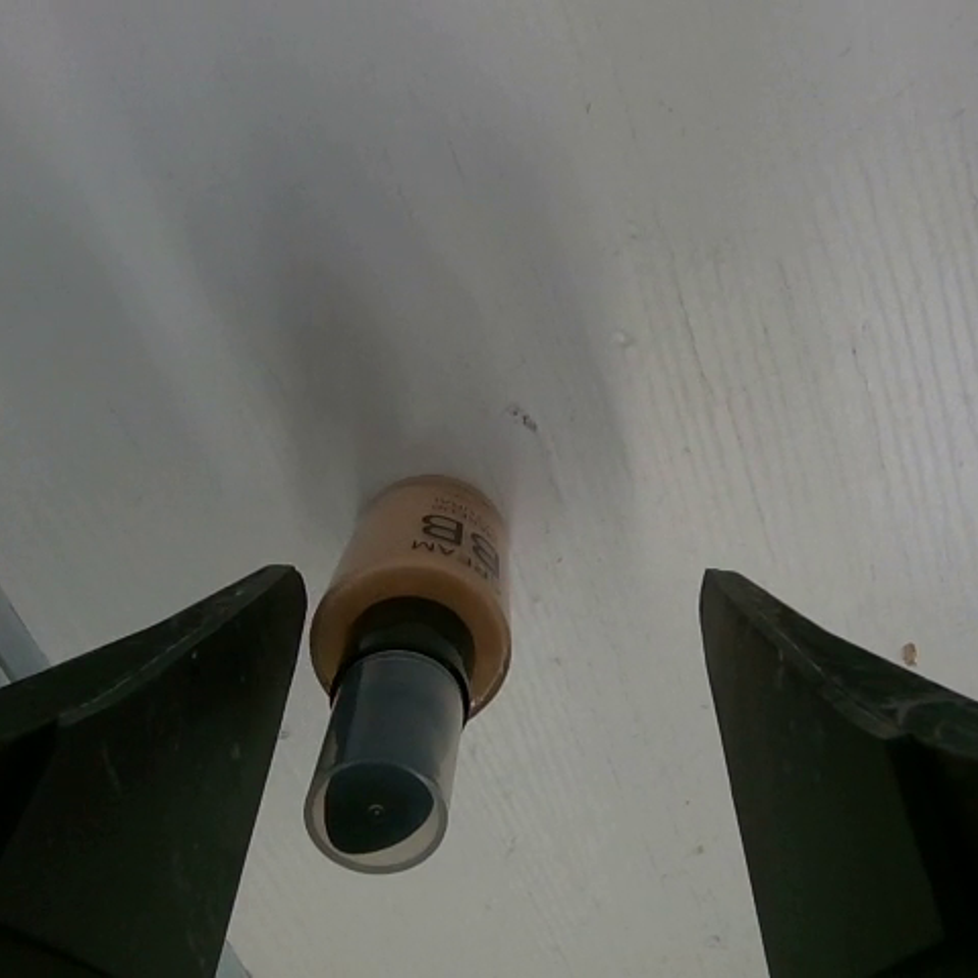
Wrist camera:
What depth would a depth sensor at the camera report for the tan black-capped bottle at x=412, y=620?
A. 13.6 cm
B. 7.3 cm
A.
Would the tan black-capped bottle at x=412, y=620 go between two walls 5 cm apart?
A. No
B. Yes
B.
